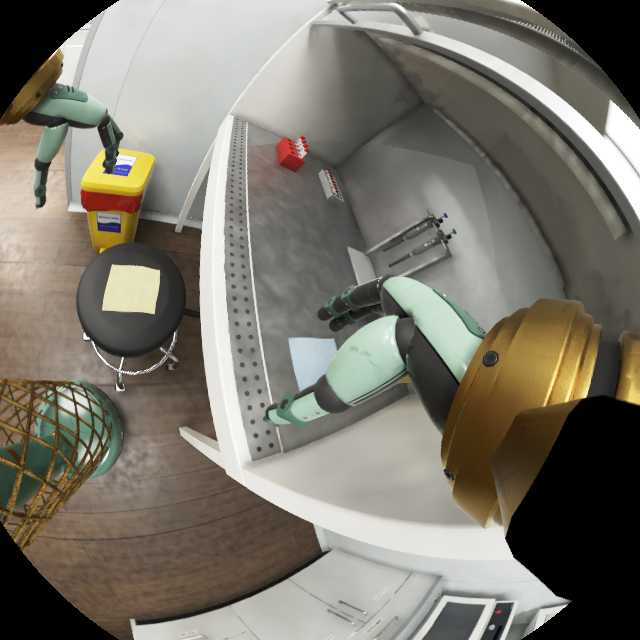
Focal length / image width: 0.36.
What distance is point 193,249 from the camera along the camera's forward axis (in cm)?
120.9

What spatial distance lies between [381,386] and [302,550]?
1.697 meters

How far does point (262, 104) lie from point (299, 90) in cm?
15.5

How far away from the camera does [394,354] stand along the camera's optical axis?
0.073 meters

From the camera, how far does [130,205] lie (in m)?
0.617

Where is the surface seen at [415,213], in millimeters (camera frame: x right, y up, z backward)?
(352, 392, -725)

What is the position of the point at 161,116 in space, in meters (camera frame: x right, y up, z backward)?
(-0.686, 0.881, -0.523)

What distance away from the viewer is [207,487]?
812 millimetres

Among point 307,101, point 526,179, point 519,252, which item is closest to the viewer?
point 526,179

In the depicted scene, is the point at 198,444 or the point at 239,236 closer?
the point at 239,236

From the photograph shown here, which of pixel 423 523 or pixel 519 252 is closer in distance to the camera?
pixel 423 523

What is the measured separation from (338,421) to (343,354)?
0.447 metres

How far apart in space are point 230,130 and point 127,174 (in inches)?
17.91

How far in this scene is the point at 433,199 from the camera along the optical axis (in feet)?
2.196

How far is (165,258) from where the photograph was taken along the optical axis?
575 millimetres

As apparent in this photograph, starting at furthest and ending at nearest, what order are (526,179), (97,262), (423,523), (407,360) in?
1. (97,262)
2. (526,179)
3. (423,523)
4. (407,360)

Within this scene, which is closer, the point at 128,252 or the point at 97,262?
the point at 97,262

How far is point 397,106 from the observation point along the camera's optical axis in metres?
0.656

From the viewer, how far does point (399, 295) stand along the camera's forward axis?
0.091 meters

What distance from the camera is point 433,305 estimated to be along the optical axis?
2.90 inches

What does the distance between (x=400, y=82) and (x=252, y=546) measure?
237.0 cm

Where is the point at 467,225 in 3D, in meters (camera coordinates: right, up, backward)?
(0.481, 0.308, -0.589)

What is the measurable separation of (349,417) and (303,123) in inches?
43.57
